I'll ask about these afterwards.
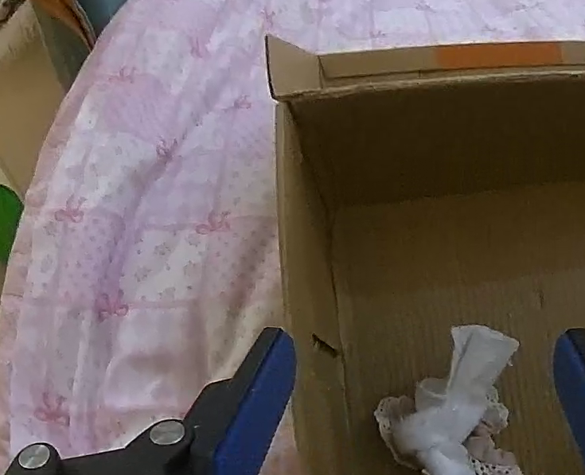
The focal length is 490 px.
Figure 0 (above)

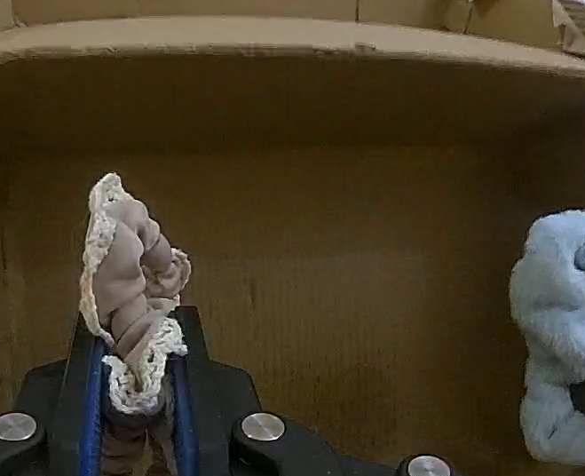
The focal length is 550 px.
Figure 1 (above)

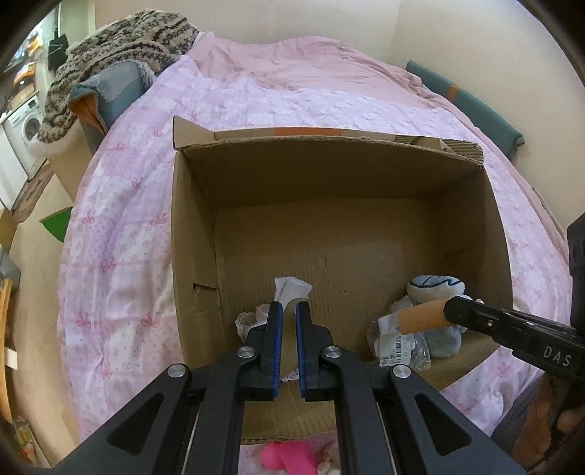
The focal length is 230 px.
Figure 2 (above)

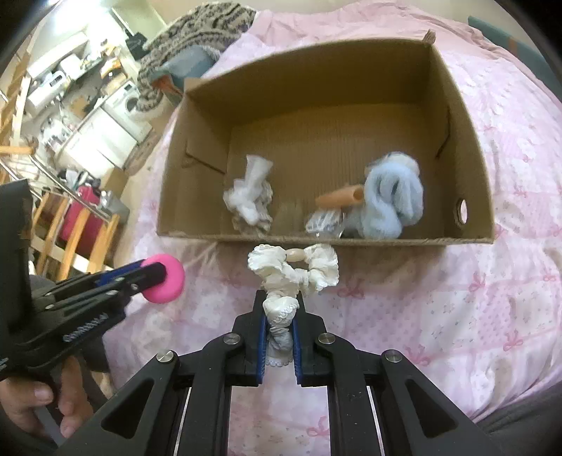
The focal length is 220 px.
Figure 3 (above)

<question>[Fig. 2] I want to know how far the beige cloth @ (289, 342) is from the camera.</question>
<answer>12.7 cm</answer>
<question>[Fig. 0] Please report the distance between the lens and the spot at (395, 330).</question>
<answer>24.0 cm</answer>
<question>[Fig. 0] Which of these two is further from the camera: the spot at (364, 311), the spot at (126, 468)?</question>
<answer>the spot at (364, 311)</answer>
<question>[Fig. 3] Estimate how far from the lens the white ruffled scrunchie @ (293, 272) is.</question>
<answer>11.4 cm</answer>
